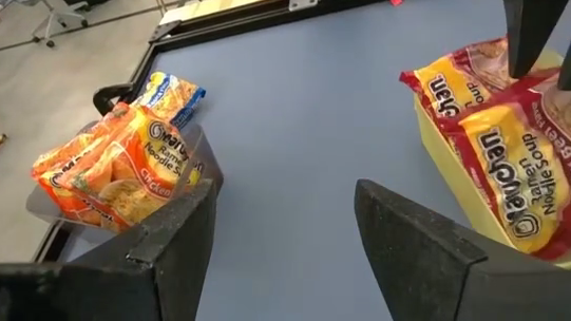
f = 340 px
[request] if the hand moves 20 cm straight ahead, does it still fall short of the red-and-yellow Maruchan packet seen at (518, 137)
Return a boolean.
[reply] False
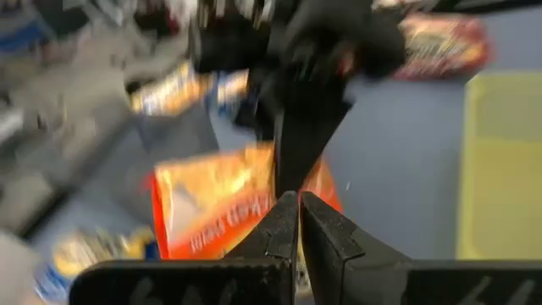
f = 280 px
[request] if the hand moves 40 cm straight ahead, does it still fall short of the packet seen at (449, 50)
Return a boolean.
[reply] False
